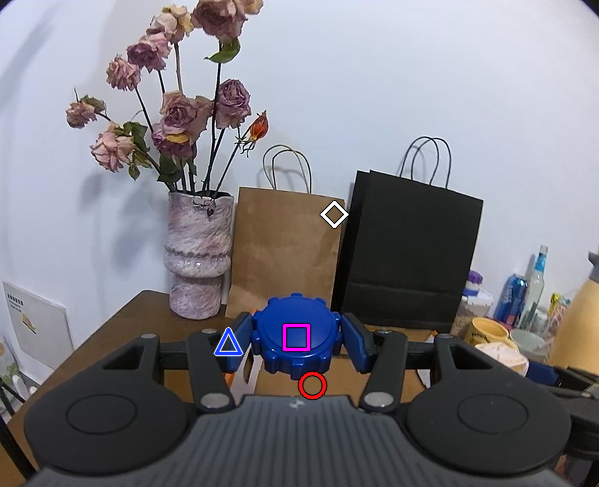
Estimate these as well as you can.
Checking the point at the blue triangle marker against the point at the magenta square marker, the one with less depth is the point at the blue triangle marker.
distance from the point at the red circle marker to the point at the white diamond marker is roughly 30.6 cm
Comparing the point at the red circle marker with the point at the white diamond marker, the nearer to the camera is the point at the red circle marker.
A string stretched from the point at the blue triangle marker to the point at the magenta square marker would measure 3.8 cm.
